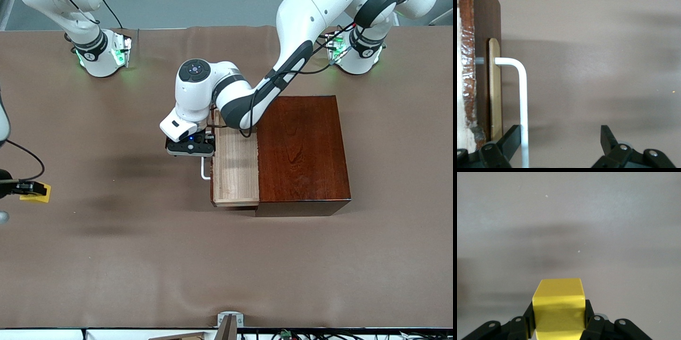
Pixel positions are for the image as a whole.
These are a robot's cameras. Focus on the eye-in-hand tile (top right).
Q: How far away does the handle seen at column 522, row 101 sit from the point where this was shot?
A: Somewhere near 14 cm.
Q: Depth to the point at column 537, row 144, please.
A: Somewhere near 29 cm.
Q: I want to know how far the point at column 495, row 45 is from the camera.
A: Roughly 14 cm.
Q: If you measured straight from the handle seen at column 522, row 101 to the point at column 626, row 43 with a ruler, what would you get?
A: Around 29 cm, point to point.
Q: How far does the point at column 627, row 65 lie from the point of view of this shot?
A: It's roughly 33 cm from the lens.
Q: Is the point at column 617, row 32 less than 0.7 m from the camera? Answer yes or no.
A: yes
